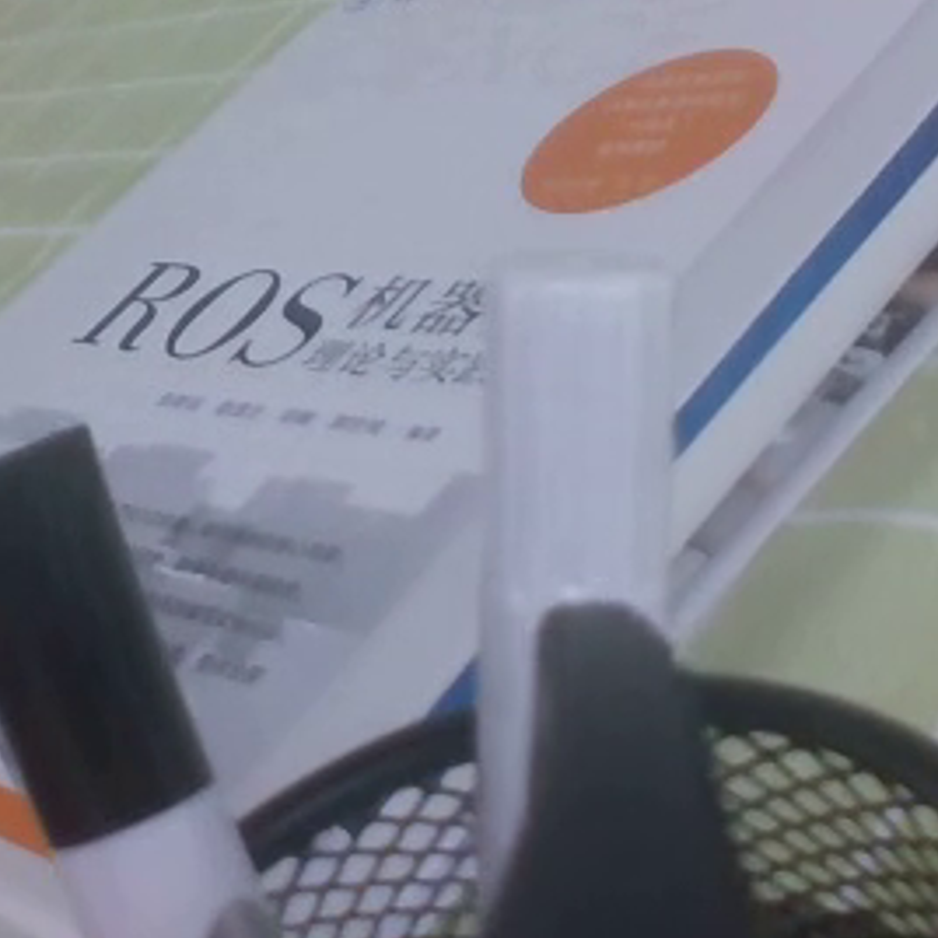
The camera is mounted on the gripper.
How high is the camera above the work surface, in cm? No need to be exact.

Approximately 21 cm

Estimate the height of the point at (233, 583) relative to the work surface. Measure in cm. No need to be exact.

Approximately 4 cm

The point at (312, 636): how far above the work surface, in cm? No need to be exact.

Approximately 4 cm

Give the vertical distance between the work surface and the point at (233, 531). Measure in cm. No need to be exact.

Approximately 4 cm

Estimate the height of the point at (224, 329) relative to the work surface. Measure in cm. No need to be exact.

Approximately 4 cm

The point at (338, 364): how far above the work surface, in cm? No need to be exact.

Approximately 4 cm

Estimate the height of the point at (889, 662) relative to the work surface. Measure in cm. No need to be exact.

Approximately 0 cm

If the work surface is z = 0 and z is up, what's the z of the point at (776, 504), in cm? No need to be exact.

Approximately 0 cm

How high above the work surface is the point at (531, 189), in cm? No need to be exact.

Approximately 4 cm

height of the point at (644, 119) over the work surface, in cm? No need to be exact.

Approximately 4 cm

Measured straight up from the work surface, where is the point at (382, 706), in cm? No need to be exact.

Approximately 3 cm

